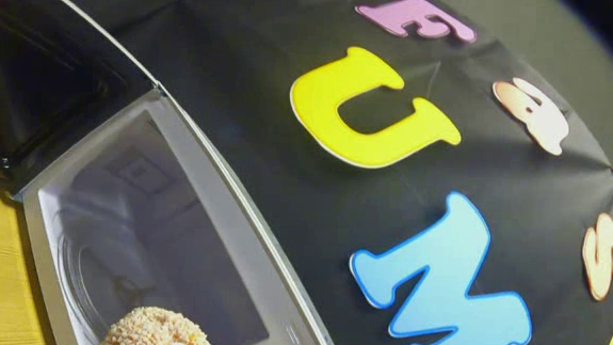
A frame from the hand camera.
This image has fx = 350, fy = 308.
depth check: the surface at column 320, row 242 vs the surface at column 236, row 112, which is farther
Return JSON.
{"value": "surface at column 236, row 112"}
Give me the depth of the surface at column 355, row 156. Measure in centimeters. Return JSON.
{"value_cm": 67.1}
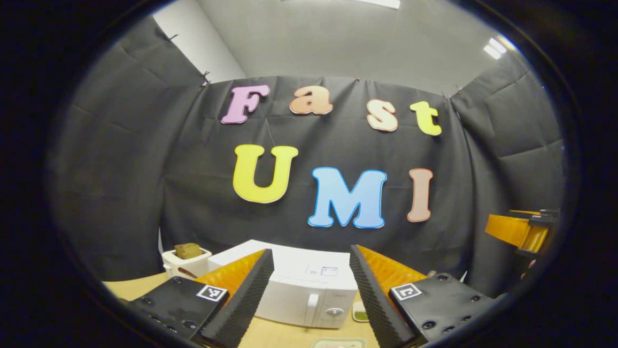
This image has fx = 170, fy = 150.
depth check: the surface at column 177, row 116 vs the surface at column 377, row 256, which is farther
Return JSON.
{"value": "surface at column 177, row 116"}
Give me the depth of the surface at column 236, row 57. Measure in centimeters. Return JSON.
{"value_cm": 214.9}
